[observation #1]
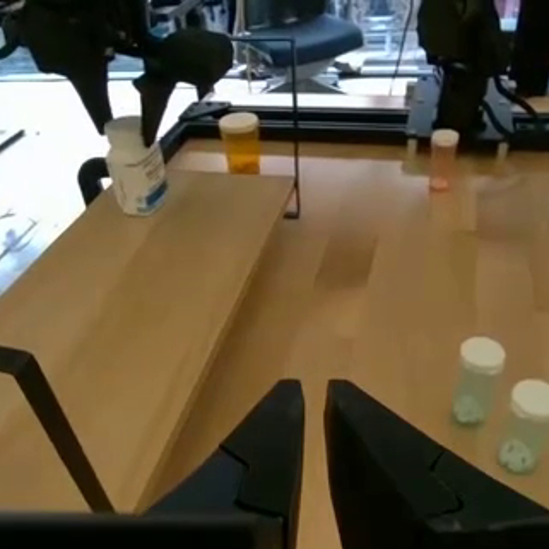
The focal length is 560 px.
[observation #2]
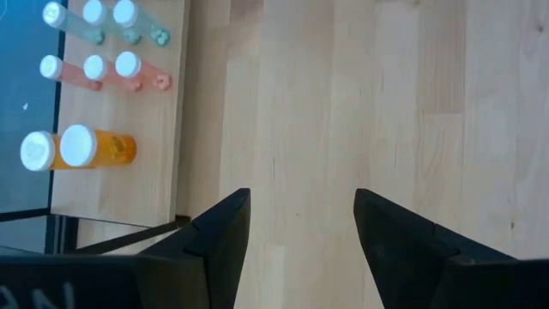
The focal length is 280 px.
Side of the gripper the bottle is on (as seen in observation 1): right
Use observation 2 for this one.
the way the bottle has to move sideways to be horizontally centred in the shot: right.
